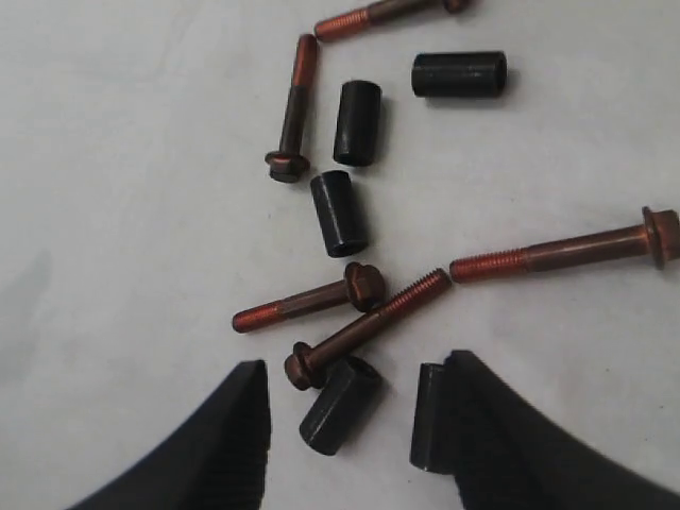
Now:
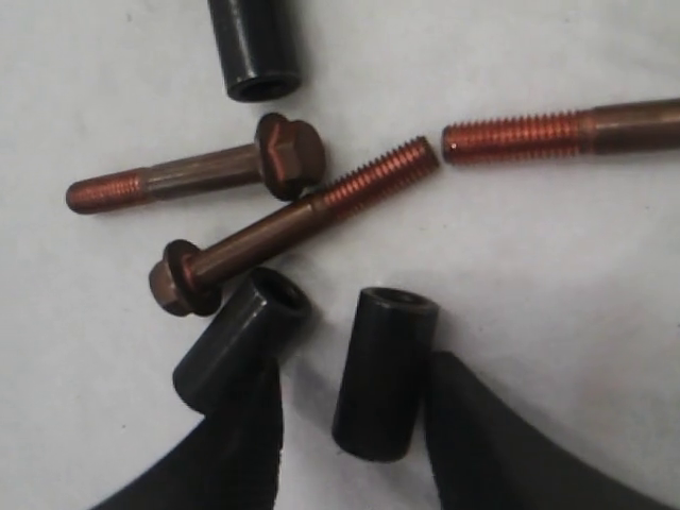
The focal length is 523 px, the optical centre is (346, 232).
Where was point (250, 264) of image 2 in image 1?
[343, 352]
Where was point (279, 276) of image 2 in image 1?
[361, 361]
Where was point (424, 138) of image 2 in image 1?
[441, 269]
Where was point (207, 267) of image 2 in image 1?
[318, 357]
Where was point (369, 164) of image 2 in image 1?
[410, 286]
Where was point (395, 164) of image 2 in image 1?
[425, 285]
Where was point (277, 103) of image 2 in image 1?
[356, 256]
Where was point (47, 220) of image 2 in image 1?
[217, 339]
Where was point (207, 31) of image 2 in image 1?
[314, 220]
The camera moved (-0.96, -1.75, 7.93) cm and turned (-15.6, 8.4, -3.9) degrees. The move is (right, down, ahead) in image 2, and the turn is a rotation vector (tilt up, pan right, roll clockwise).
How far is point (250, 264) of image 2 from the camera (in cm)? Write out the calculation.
Same point in image 1: (343, 352)
Lens distortion: small
Corrected for the turn = (343, 352) rotated by (15.6, -8.4, 3.9) degrees = (263, 205)
Disparity in y = 205 − 264 = -59 px
Pixels from centre = 205 − 232 = -27 px
Depth = (focal length × move down − pixels from centre × move ahead) / disparity = (523 × (-1.75) − (-27) × 7.93) / (-59) = (-915.25 − (-214.11)) / (-59) = -701.14 / (-59) = 11.9 cm
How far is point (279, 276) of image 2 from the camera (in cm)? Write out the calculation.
Same point in image 1: (361, 361)
Lens distortion: small
Corrected for the turn = (361, 361) rotated by (15.6, -8.4, 3.9) degrees = (280, 214)
Disparity in y = 214 − 276 = -62 px
Pixels from centre = 214 − 232 = -18 px
Depth = (focal length × move down − pixels from centre × move ahead) / disparity = (523 × (-1.75) − (-18) × 7.93) / (-62) = (-915.25 − (-142.74)) / (-62) = -772.51 / (-62) = 12.5 cm
